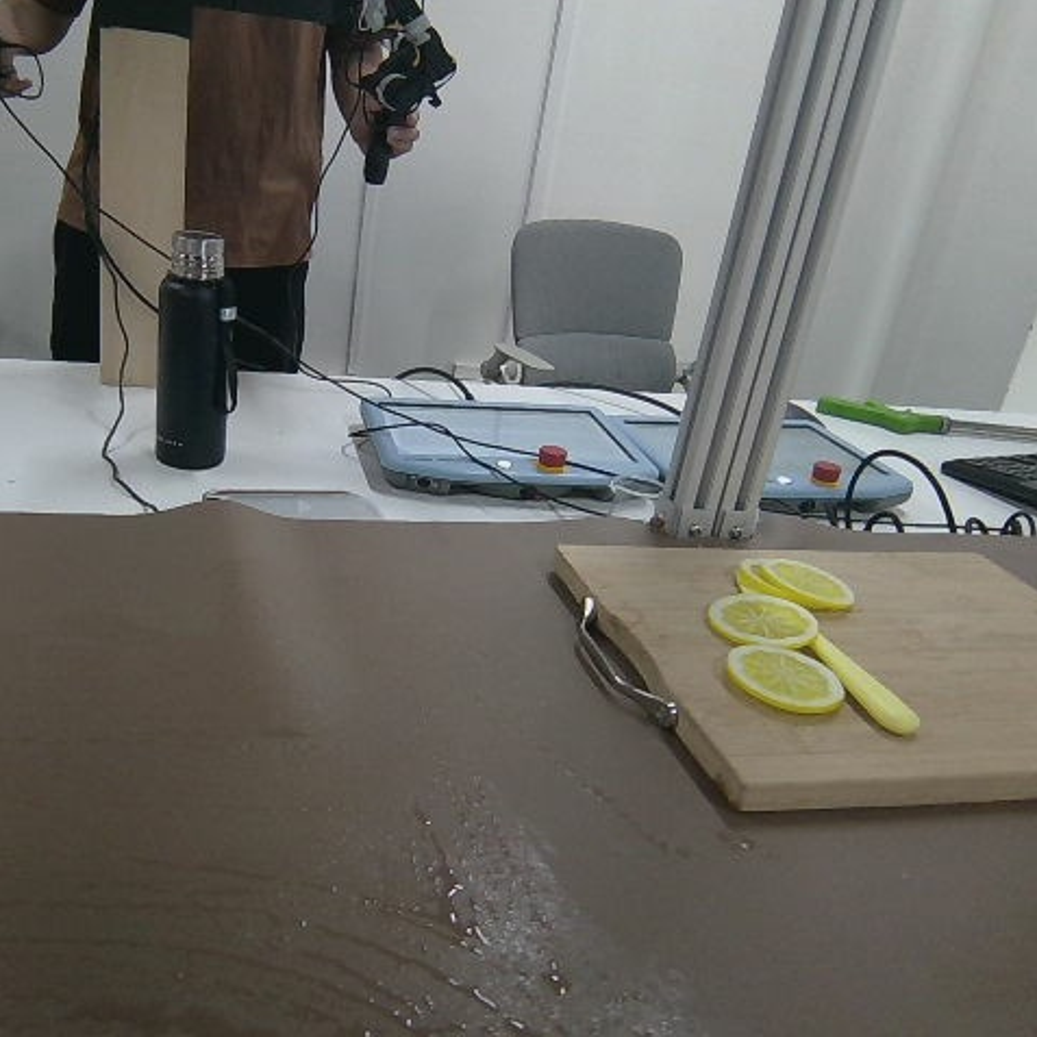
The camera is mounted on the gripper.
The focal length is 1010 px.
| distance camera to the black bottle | 946 millimetres |
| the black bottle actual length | 229 millimetres |
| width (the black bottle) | 67 millimetres |
